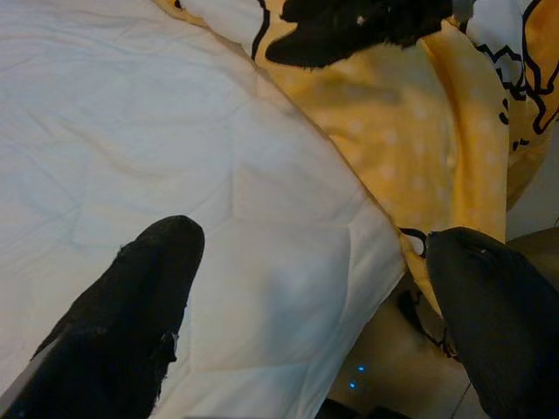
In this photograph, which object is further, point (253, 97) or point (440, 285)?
point (253, 97)

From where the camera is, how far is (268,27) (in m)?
0.32

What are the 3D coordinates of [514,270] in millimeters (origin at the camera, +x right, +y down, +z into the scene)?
(49, 13, 76)

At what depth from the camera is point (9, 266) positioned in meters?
0.25

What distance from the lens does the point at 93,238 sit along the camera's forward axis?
0.845 ft

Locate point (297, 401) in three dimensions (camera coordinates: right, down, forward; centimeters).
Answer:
(1.0, 14.6, 27.3)

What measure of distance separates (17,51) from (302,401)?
1.374 feet

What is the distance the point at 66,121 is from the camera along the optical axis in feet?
1.00

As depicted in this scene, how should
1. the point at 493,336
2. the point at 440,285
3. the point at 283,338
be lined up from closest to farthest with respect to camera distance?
1. the point at 493,336
2. the point at 440,285
3. the point at 283,338

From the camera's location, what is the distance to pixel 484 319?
7.5cm

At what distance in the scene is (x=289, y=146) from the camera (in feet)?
0.95

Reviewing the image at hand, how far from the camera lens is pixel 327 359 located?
0.28 meters

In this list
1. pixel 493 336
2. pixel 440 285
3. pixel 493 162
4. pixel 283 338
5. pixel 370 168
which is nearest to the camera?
pixel 493 336

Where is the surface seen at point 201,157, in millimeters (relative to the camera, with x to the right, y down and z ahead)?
(-66, -43, 284)

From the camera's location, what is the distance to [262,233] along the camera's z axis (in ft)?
0.86

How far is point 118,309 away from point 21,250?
0.822ft

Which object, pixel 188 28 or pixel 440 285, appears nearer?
pixel 440 285

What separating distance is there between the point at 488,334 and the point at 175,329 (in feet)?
0.22

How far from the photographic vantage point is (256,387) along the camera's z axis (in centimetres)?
24.3

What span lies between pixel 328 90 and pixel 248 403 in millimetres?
241

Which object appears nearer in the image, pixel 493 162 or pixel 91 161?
pixel 91 161

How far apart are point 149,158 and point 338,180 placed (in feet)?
0.50

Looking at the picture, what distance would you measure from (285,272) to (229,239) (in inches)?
1.86
